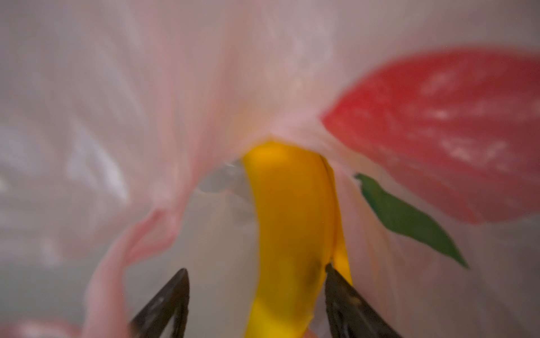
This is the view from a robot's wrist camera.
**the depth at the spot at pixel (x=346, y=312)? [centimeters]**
7.3

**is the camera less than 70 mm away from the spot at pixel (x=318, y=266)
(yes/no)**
no

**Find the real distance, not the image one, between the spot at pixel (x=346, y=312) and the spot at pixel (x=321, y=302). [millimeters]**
74

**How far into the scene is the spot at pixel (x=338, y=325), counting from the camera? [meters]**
0.080

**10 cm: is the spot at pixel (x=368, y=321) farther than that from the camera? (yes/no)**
no

